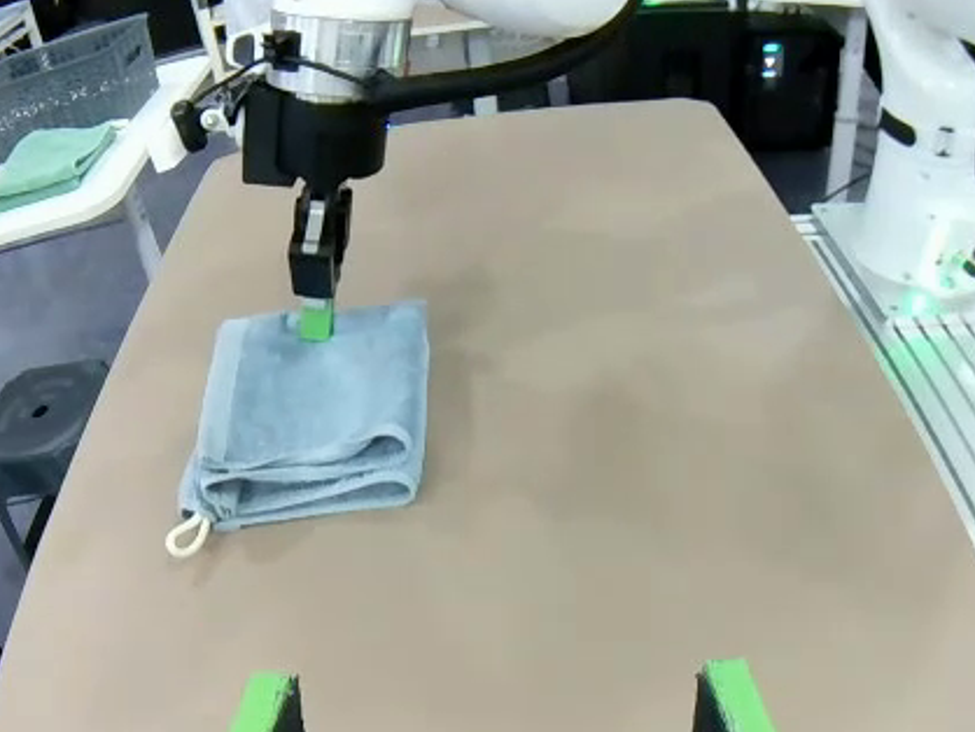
Operator: If the towel @ <311, 425> were slid straight up to the top edge of the photo, would it still be in the left half?
Robot: Yes
Operator: If the left and right halves of the photo were swapped, would the part of the green cloth @ <47, 164> end up in the right half?
Robot: Yes
